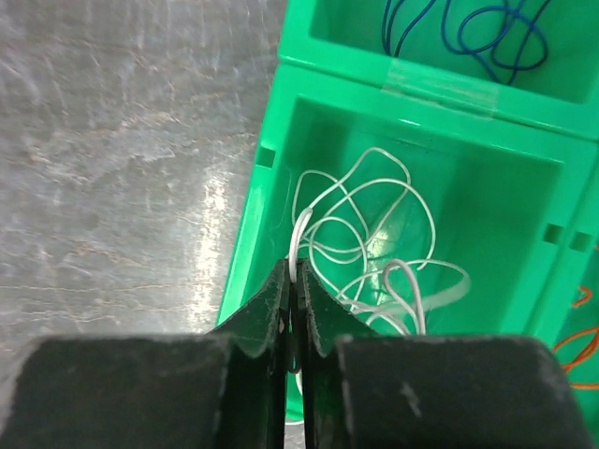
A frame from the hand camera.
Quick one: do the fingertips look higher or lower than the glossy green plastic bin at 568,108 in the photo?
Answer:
lower
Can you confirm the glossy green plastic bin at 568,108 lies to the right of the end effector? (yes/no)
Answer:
yes
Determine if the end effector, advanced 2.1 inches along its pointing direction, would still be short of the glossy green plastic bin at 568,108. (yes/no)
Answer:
no
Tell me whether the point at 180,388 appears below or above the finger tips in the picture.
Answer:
below
